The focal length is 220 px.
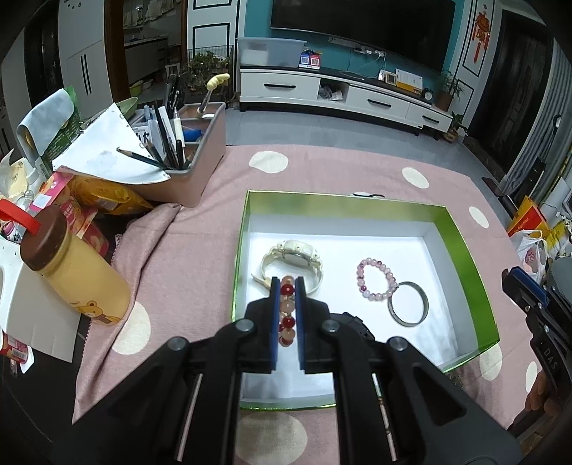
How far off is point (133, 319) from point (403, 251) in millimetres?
369

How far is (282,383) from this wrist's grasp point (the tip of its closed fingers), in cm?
12.4

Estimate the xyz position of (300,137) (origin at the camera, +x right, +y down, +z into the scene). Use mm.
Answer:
(95, -591, 1377)

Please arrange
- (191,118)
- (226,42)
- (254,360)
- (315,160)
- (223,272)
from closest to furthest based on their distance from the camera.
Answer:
(254,360) < (223,272) < (191,118) < (315,160) < (226,42)

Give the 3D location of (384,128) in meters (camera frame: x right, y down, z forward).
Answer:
(0.897, -0.894, 1.714)

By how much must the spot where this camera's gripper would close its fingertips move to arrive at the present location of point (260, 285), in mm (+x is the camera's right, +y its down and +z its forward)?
(-29, 32, 111)

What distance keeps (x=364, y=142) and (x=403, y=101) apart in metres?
0.649

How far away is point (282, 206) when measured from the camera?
25.0 cm

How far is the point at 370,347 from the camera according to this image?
0.068m

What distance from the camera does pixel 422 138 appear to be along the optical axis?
177.6cm

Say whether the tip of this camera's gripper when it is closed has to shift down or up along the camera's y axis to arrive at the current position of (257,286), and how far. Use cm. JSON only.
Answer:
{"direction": "down", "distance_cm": 3.2}

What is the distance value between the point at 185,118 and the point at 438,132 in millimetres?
2475

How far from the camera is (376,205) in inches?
9.99

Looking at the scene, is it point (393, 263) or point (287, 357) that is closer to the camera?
point (287, 357)

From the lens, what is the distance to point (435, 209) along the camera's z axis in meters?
0.260

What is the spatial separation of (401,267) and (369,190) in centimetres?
15.9

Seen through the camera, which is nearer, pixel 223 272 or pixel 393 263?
pixel 223 272

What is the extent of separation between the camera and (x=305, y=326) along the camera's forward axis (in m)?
0.078

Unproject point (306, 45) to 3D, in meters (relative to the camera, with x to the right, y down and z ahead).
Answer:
(0.176, -1.541, 1.392)

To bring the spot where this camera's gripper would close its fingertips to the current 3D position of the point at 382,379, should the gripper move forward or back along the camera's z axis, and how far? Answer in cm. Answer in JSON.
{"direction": "back", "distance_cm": 7.4}

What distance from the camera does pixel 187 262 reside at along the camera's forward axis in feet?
0.822

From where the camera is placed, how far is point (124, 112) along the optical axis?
27.0 centimetres

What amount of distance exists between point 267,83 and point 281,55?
24.8cm

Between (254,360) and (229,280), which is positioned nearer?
(254,360)

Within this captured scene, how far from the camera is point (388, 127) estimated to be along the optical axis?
1745mm

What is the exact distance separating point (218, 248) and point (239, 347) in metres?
0.214

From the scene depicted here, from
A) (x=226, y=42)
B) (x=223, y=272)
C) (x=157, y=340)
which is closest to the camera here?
(x=157, y=340)
